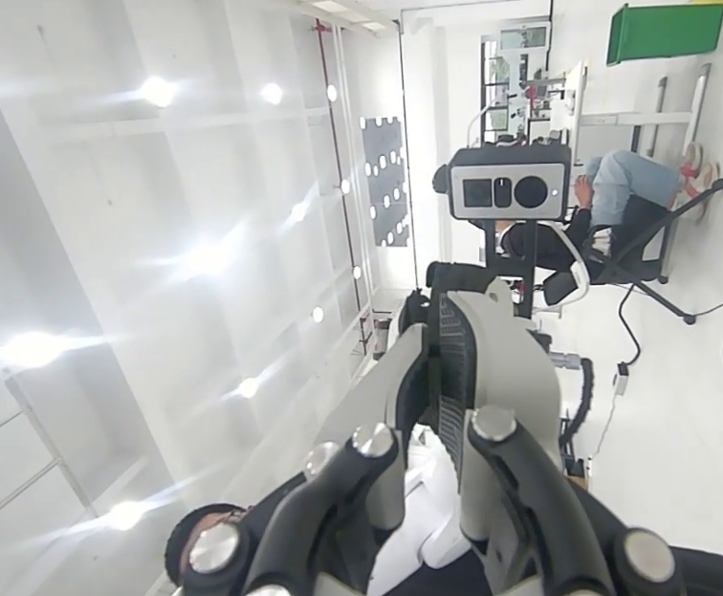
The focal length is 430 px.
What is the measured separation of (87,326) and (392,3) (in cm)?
600.1

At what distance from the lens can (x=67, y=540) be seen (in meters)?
4.326

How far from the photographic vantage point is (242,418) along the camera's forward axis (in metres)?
5.765

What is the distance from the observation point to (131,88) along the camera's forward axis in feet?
16.358

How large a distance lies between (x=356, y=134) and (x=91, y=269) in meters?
4.529

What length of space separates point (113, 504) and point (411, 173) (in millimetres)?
5906

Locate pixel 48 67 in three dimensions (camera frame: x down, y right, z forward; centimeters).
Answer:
(-202.7, -270.1, 447.0)

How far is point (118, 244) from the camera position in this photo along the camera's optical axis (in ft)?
15.585

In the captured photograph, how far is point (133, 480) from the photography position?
4.804m

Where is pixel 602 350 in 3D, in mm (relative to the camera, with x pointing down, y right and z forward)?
(492, 2259, 3609)

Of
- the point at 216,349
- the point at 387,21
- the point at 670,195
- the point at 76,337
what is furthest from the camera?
the point at 387,21

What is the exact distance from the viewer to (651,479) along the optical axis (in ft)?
7.665

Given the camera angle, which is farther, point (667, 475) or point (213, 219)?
point (213, 219)

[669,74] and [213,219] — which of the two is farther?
[213,219]

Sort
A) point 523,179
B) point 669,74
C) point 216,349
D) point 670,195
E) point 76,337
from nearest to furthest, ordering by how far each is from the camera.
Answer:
1. point 523,179
2. point 670,195
3. point 669,74
4. point 76,337
5. point 216,349

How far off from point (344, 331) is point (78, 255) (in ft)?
12.411

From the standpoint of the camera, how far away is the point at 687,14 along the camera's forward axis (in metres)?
1.837

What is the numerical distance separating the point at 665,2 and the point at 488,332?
3.614 meters

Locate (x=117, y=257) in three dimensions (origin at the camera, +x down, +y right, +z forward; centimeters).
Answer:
(-37.3, -234.9, 474.2)

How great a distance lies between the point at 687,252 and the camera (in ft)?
6.634

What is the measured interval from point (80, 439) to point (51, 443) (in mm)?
247

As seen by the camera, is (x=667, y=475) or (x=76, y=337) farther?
(x=76, y=337)

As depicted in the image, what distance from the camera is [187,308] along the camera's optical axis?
17.391 ft
